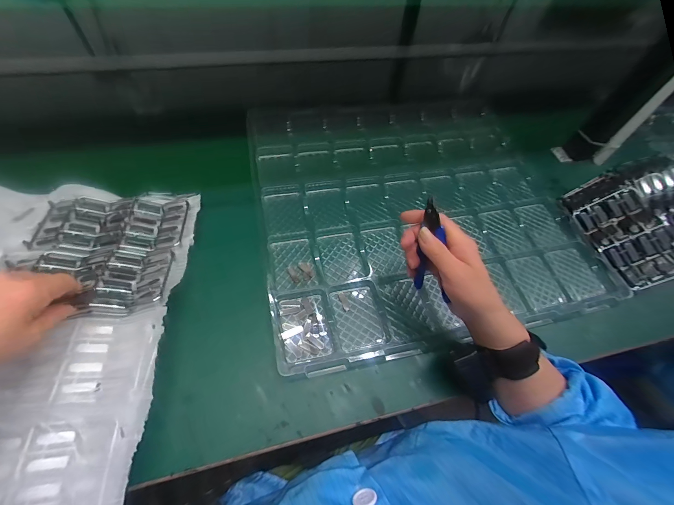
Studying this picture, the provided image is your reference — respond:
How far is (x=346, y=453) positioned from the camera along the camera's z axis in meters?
0.305

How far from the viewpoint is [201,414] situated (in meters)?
0.340

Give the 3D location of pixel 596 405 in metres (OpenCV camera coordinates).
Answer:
(0.268, 0.159, 0.305)

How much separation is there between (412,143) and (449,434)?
476 mm

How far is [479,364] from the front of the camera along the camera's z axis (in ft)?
1.109

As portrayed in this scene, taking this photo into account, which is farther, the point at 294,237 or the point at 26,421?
the point at 294,237

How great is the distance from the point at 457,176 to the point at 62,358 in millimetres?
601

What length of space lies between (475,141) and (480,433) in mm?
514

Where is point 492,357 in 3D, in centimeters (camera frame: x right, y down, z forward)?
(17.4, 11.8, 33.0)

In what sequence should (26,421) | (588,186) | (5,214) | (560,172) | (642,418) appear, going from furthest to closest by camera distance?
(642,418), (560,172), (588,186), (5,214), (26,421)

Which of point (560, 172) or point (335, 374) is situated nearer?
point (335, 374)

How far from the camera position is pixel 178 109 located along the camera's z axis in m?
1.381

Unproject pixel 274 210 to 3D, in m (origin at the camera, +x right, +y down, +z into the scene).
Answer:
(-0.103, -0.069, 0.486)

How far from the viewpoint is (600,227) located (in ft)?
1.455

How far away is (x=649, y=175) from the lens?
42.9cm

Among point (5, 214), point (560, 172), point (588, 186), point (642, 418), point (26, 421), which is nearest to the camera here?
point (26, 421)

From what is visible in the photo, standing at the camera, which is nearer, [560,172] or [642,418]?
[560,172]

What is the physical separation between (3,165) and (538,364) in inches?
52.83

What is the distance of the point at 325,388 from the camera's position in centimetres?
35.7

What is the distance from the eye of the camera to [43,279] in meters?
0.270

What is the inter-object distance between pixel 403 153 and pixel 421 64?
2.928 feet

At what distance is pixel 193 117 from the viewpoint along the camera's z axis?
1443 mm

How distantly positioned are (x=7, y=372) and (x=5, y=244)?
0.548ft
